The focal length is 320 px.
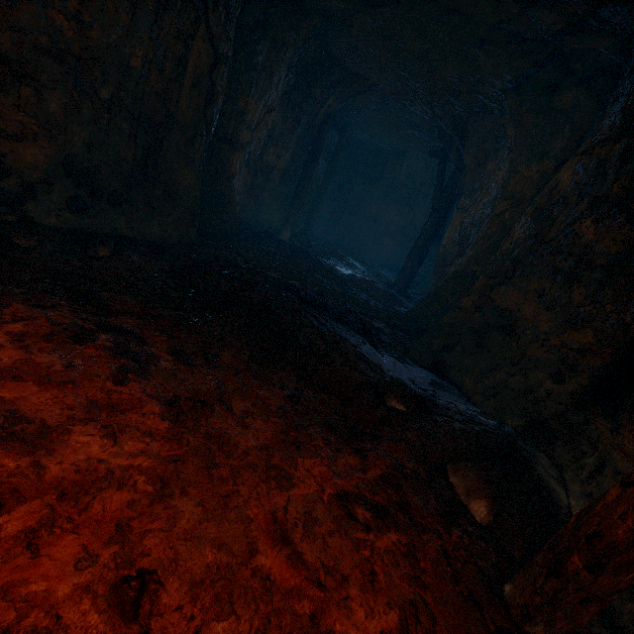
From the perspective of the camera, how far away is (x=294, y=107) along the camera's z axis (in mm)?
7895

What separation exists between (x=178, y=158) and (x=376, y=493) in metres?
4.92

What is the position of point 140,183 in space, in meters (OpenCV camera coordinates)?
(-2.37, -1.78, 4.24)

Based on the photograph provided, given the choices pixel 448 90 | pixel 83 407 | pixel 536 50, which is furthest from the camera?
pixel 448 90

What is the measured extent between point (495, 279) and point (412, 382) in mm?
1932

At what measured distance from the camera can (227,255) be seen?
17.7ft

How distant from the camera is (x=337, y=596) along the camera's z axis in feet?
4.13

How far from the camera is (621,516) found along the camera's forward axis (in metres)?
1.27

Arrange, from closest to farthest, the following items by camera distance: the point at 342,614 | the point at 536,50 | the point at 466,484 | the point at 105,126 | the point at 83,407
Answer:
the point at 342,614 → the point at 83,407 → the point at 466,484 → the point at 105,126 → the point at 536,50

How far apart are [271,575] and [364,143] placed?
15.2m

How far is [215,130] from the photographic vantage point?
550 centimetres

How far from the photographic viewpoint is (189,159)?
4770 millimetres

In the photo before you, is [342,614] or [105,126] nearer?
[342,614]

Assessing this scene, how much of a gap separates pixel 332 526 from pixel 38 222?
4226 mm

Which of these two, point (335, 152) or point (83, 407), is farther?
point (335, 152)

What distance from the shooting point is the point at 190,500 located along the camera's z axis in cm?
146

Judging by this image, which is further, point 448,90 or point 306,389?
point 448,90

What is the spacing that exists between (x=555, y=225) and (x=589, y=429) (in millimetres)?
2406

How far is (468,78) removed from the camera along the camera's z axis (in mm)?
5926

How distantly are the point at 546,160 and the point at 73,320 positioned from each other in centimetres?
648

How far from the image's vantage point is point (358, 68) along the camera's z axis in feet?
23.7

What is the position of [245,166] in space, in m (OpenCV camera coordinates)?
(-1.67, -3.48, 7.36)

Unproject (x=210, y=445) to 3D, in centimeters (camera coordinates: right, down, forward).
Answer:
(-60, 72, 177)
